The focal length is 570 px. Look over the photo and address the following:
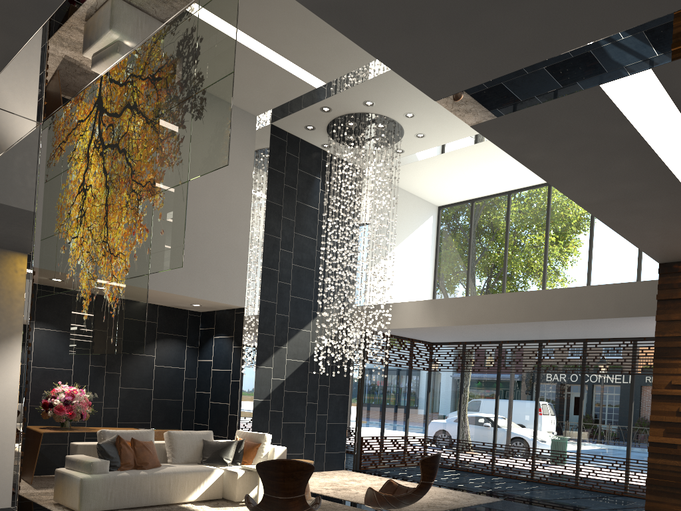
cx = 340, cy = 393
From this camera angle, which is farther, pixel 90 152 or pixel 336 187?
pixel 336 187

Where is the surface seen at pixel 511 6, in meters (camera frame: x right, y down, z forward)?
(0.58, -1.32, 1.95)

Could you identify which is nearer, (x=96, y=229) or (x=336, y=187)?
(x=96, y=229)

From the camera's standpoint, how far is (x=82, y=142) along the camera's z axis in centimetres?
503

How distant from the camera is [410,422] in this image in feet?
41.8

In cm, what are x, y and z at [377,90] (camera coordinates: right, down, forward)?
(54, -442, 837)

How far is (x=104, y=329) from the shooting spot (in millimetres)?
4544

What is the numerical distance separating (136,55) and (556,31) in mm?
3523

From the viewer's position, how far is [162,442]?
7604mm

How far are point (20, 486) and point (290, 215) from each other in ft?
19.6

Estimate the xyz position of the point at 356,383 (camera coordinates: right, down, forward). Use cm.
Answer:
(31, -19, 1140)

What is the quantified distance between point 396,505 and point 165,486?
2770 millimetres

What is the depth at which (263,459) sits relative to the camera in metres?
7.87

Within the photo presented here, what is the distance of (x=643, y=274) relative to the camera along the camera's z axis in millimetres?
10097

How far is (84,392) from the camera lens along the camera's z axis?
8130 mm

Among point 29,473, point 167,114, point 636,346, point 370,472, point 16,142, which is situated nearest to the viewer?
point 16,142

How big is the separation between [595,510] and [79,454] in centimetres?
712

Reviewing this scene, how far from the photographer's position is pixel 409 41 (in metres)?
2.18

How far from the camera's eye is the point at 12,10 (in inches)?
84.1

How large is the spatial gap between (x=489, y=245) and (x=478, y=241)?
0.29 m

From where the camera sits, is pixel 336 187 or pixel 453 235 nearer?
pixel 336 187

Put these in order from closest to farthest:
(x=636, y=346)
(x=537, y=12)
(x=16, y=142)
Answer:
(x=537, y=12) < (x=16, y=142) < (x=636, y=346)

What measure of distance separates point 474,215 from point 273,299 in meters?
5.40
